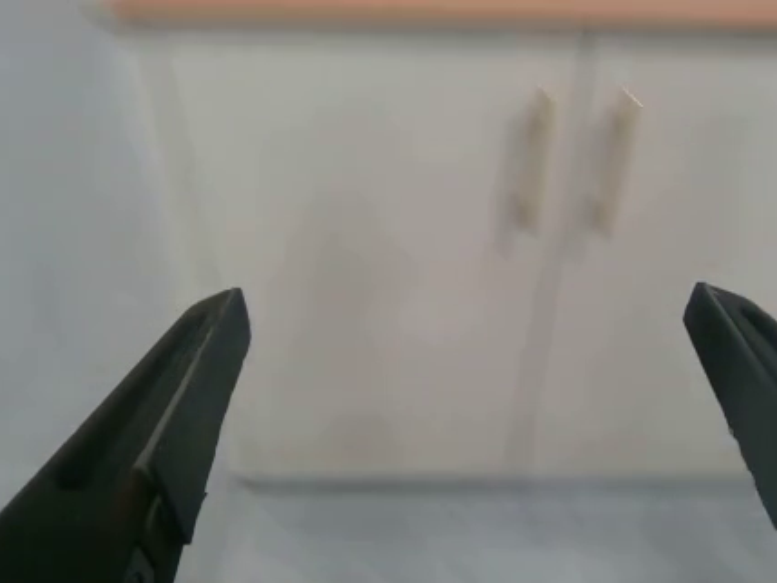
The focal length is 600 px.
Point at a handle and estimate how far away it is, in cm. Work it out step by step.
Pixel: (623, 118)
Edges: (600, 229), (631, 95)
Span in pixels = sqrt((631 - 600)^2 + (229 - 95)^2) = 138 px
Actual span: about 14.6 cm
Depth = focal length * actual span / span in pixels = 600 * 14.6 / 138 = 63.5 cm
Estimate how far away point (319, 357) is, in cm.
77.6
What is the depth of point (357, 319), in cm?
74.2
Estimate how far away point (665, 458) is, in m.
0.940
